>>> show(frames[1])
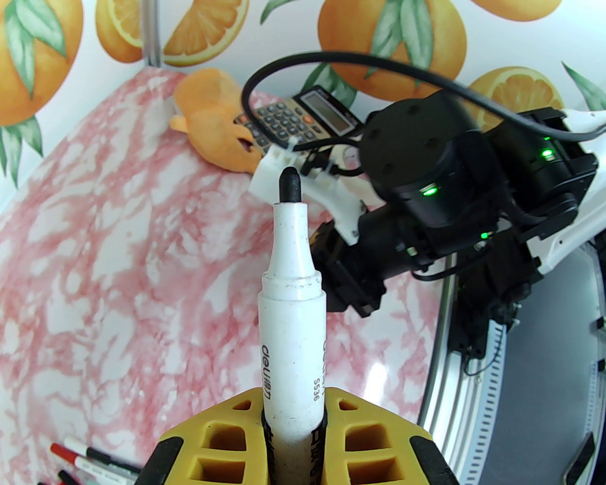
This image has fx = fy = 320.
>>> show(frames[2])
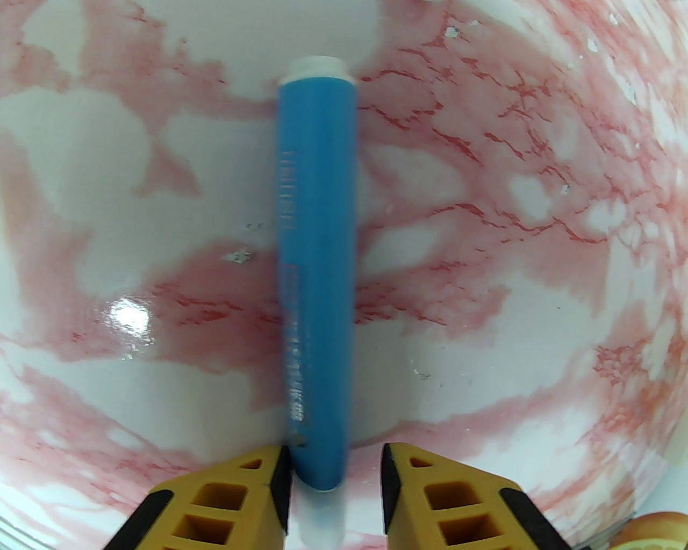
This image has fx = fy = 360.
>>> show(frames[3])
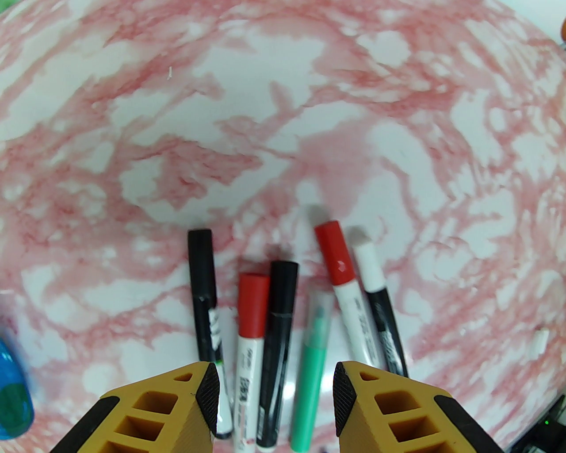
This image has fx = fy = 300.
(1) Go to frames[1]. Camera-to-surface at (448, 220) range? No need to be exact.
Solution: 17 cm.
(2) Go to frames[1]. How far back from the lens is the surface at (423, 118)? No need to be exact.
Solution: 14 cm.
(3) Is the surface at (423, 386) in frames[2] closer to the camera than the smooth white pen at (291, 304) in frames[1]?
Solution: No.
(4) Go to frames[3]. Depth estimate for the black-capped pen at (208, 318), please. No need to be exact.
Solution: 16 cm.
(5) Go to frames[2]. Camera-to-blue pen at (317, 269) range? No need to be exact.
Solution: 7 cm.
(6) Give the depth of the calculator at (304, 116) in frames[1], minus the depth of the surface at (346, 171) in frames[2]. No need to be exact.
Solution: 46 cm.
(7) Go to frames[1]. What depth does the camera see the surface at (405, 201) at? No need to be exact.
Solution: 16 cm.
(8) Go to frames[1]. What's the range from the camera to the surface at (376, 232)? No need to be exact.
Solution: 23 cm.
